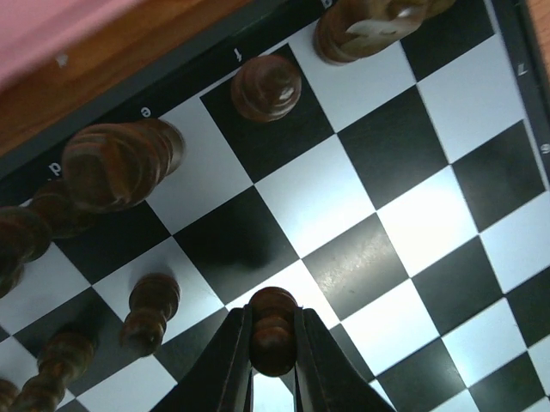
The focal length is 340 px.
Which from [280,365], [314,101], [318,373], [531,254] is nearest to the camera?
[318,373]

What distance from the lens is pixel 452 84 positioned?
0.366 feet

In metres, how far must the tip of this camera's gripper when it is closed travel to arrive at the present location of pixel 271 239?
0.031

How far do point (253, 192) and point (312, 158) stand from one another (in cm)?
2.2

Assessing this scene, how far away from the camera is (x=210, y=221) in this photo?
110mm

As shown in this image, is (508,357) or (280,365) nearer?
(280,365)

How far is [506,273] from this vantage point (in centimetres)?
13.4

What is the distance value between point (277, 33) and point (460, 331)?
13.4 centimetres

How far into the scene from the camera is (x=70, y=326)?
0.112 m

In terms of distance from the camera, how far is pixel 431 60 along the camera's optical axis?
0.109 meters

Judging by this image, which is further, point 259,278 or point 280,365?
point 259,278

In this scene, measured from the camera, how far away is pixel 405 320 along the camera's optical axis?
0.433ft

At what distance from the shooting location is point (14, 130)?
110 millimetres

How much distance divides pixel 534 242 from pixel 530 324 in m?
0.038

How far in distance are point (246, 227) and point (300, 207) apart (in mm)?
19

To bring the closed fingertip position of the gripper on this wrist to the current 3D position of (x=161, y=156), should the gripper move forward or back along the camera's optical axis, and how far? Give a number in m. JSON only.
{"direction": "back", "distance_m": 0.026}

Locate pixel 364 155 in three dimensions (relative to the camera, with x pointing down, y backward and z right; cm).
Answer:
(-1.8, -11.3, 3.1)

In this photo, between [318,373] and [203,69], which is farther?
[203,69]

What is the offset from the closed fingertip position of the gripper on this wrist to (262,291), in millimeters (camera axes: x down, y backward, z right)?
(-9, -8, -4)

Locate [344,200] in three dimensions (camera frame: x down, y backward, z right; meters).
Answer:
(-0.003, -0.116, 0.025)

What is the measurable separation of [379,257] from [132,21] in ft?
0.382

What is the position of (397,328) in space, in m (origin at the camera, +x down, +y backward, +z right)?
(0.048, -0.132, 0.050)

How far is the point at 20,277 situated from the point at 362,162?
0.115 metres

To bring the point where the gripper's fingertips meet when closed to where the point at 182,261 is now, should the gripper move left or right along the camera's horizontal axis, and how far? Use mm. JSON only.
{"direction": "left", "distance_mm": 31}

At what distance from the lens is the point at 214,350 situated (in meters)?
0.067

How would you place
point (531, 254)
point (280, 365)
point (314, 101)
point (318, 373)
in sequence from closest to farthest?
1. point (318, 373)
2. point (280, 365)
3. point (314, 101)
4. point (531, 254)

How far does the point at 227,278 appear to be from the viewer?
4.57 inches
